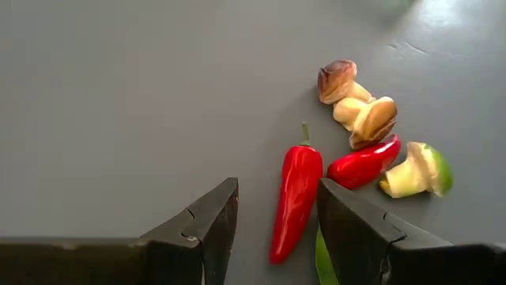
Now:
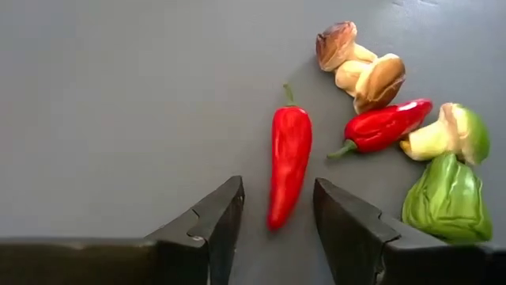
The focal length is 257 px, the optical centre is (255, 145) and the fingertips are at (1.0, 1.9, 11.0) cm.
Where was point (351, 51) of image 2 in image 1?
[350, 89]
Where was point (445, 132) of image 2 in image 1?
[417, 171]
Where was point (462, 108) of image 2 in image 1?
[429, 148]
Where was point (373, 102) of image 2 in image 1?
[368, 141]
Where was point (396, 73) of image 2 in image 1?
[390, 115]
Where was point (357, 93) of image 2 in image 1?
[355, 131]
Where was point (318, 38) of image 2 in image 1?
[320, 72]
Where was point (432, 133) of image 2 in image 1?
[406, 172]
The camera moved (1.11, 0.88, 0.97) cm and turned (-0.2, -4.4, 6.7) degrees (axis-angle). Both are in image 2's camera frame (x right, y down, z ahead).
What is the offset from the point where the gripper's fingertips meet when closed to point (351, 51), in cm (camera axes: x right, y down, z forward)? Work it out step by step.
In image 1: (350, 89)
Lens distortion: small
With the camera's turn undone = (350, 89) rotated by (0.2, 4.4, -6.7) degrees = (366, 74)
Parallax in y = 74 - 51 = 23 px
Pixels from centre = 74 - 145 = -71 px
Depth = (focal length * move down - pixels from centre * move ahead) / parallax = (257 * 0.88 - (-71) * 0.97) / 23 = (226.16 - (-68.87)) / 23 = 295.03 / 23 = 12.8 cm
Right of the camera = (x - centre x) * depth / focal length = (351 - 255) * 12.8 / 257 = 4.8 cm
Down from the camera = (y - centre y) * depth / focal length = (51 - 145) * 12.8 / 257 = -4.7 cm
From the fingertips = (right, down, depth) - fingertips = (4.8, -4.7, 12.8) - (1.0, 1.9, 11.0) = (3.8, -6.6, 1.8) cm
Would closing now pinch that exact spot? no
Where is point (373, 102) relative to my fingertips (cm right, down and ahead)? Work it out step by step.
In image 1: (368, 141)
Lens distortion: small
With the camera's turn undone = (368, 141) rotated by (0.2, 4.4, -6.7) degrees = (391, 125)
Parallax in y = 125 - 102 = 23 px
Pixels from centre = 125 - 145 = -20 px
Depth = (focal length * move down - pixels from centre * move ahead) / parallax = (257 * 0.88 - (-20) * 0.97) / 23 = (226.16 - (-19.4)) / 23 = 245.56 / 23 = 10.7 cm
Right of the camera = (x - centre x) * depth / focal length = (373 - 255) * 10.7 / 257 = 4.9 cm
Down from the camera = (y - centre y) * depth / focal length = (102 - 145) * 10.7 / 257 = -1.8 cm
From the fingertips = (right, down, depth) - fingertips = (4.9, -1.8, 10.7) - (1.0, 1.9, 11.0) = (3.9, -3.7, -0.3) cm
Would closing now pinch that exact spot? no
